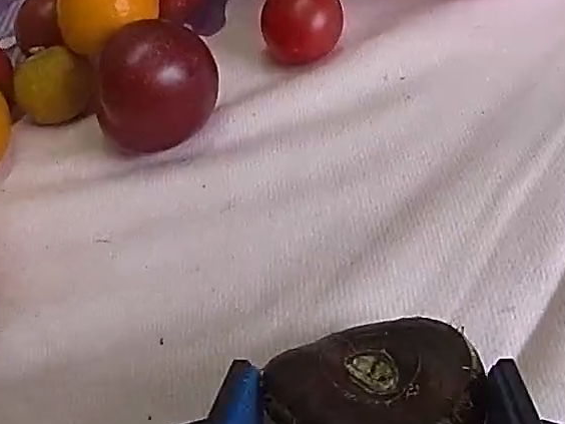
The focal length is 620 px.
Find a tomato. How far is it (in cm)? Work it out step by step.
Pixel: (302, 19)
Edge pixels: (260, 21), (343, 21)
Apparent span = 343 - 260 = 83 px
Actual span ≈ 2.8 cm
Depth = focal length × actual span / apparent span = 620 × 2.8 / 83 = 20.9 cm
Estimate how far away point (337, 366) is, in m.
0.117
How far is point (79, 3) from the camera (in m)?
0.174
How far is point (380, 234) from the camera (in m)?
0.163
